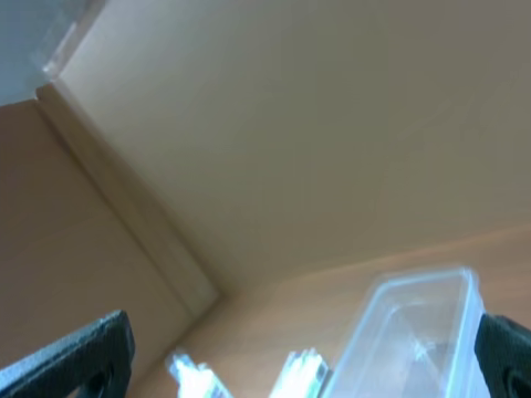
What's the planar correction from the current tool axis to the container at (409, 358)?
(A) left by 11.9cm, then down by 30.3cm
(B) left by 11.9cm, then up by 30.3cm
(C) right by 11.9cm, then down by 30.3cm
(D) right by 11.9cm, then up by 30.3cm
(C) right by 11.9cm, then down by 30.3cm

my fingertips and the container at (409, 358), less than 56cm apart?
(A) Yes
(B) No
(A) Yes

